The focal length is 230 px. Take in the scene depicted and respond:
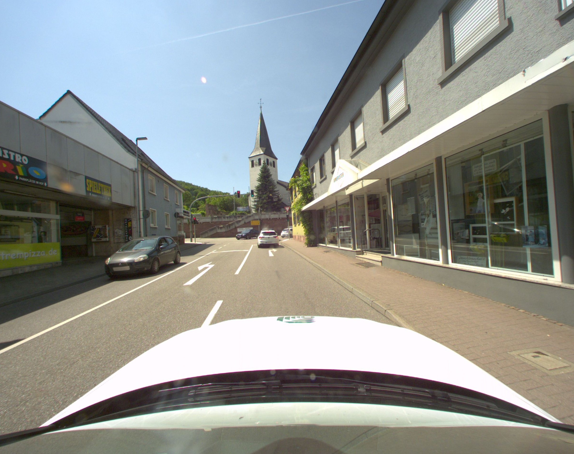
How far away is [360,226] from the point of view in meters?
10.4

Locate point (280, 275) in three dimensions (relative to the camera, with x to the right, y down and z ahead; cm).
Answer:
(-21, 158, 755)

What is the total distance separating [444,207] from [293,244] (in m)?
15.9

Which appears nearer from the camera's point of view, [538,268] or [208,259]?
[538,268]

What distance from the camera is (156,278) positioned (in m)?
8.26

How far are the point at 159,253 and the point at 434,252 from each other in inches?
392

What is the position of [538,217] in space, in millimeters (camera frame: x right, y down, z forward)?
(3839, -140, 3438)

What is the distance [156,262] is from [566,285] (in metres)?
11.1

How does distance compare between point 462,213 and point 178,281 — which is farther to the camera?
point 178,281

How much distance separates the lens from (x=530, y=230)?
3.54m

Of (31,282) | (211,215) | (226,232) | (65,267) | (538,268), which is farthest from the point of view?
(211,215)

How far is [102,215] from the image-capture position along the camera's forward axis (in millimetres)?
15621

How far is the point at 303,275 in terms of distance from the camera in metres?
7.46

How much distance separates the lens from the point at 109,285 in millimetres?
7650

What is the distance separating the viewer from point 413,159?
17.6ft

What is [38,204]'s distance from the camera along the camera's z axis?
11.3 metres

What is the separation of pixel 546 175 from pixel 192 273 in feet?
30.2

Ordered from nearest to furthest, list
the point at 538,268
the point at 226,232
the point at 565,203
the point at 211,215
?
the point at 565,203 < the point at 538,268 < the point at 226,232 < the point at 211,215

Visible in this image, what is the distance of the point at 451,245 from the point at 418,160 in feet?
7.50

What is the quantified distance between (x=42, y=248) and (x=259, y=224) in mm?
42689

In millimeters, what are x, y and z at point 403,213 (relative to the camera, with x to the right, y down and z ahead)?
(3691, -420, 7211)

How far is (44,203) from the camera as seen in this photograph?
11.4 meters

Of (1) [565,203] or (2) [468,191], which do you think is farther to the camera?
(2) [468,191]
